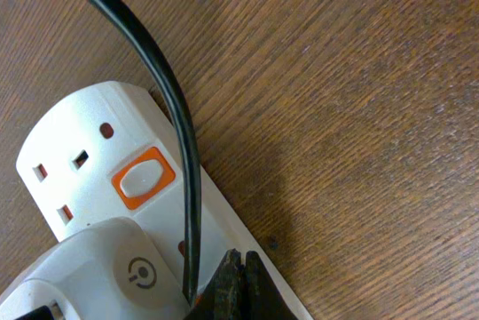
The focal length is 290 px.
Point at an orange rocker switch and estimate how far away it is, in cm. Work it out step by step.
Position in the image: (145, 176)
Opposite edges: (131, 162), (154, 194)
Apparent size = √((154 - 131)² + (194 - 162)²) = 39 px
Actual size ≈ 1.5 cm
Depth = focal length × actual size / apparent size = 290 × 1.5 / 39 = 11.2 cm
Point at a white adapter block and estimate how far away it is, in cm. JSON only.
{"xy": [100, 137], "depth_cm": 11.1}
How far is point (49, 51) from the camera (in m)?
0.157
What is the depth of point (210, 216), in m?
0.104
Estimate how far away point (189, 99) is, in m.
0.127
